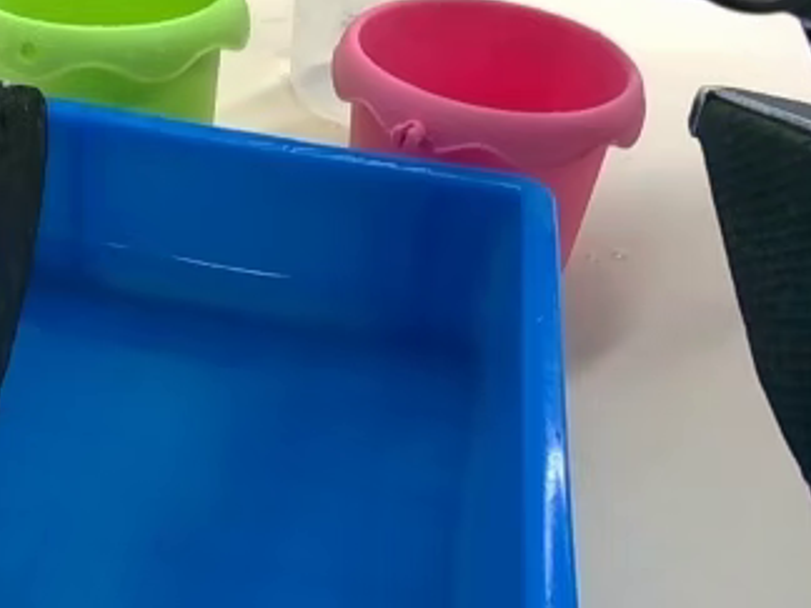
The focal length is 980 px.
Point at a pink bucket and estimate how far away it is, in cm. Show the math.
Location: (474, 81)
Edges: (353, 24), (603, 157)
Size in the image = √((603 - 353)² + (157 - 24)²) = 283 px
Physical size ≈ 10.0 cm
Depth = focal length × physical size / size in the image = 980 × 10.0 / 283 = 34.6 cm
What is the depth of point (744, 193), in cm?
8.9
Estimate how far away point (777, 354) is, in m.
0.08
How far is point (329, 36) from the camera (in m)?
0.43
